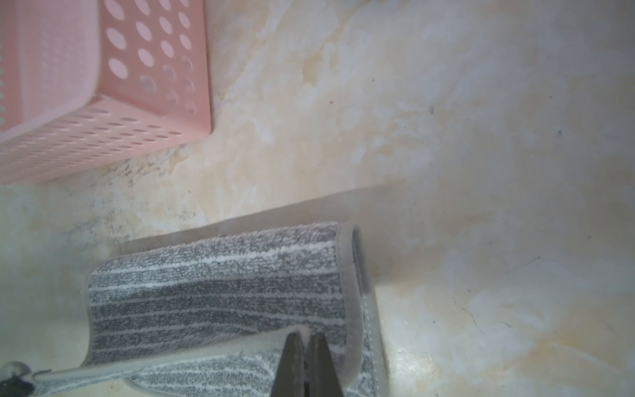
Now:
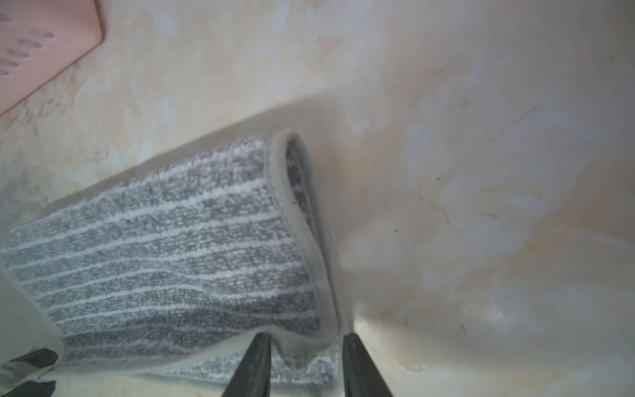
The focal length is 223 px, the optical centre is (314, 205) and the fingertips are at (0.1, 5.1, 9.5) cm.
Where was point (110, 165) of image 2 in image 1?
[195, 223]
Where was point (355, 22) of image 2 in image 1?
[414, 172]
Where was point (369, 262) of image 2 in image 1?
[410, 342]
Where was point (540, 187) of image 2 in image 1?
[544, 312]
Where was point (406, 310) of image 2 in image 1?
[437, 385]
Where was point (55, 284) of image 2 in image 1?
[120, 309]
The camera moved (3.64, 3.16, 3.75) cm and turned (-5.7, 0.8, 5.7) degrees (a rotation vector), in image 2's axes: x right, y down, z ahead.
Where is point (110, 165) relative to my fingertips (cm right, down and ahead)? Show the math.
Same point in image 1: (195, 223)
Lens distortion: small
Corrected for the turn = (195, 223) rotated by (5.7, -0.8, -5.7) degrees = (193, 213)
Shift in x = 193 - 110 = 83 px
Pixels from centre = 193 - 314 = -121 px
Depth = (focal length * move right - pixels from centre * move ahead) / shift = (223 * 3.64 - (-121) * 3.75) / 83 = (811.72 - (-453.75)) / 83 = 1265.47 / 83 = 15.2 cm
Right of the camera = (x - centre x) * depth / focal length = (110 - 314) * 15.2 / 223 = -13.9 cm
Down from the camera = (y - centre y) * depth / focal length = (165 - 205) * 15.2 / 223 = -2.7 cm
From the fingertips = (right, down, depth) - fingertips = (-13.9, -2.7, 15.2) - (0.1, 5.1, 9.5) = (-14.0, -7.8, 5.7) cm
Would closing now pinch that exact spot? no
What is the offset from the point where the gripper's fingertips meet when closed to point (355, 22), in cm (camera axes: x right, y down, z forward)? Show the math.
Same point in image 1: (414, 172)
Lens distortion: small
Corrected for the turn = (414, 172) rotated by (5.7, -0.8, -5.7) degrees = (408, 139)
Shift in y = 139 - 22 = 117 px
Pixels from centre = 139 - 205 = -66 px
Depth = (focal length * move down - pixels from centre * move ahead) / shift = (223 * 3.16 - (-66) * 3.75) / 117 = (704.68 - (-247.5)) / 117 = 952.18 / 117 = 8.1 cm
Right of the camera ≈ 1.5 cm
Down from the camera ≈ -6.3 cm
From the fingertips = (right, down, depth) - fingertips = (1.5, -6.3, 8.1) - (0.1, 5.1, 9.5) = (1.4, -11.4, -1.4) cm
Would closing now pinch that exact spot? no
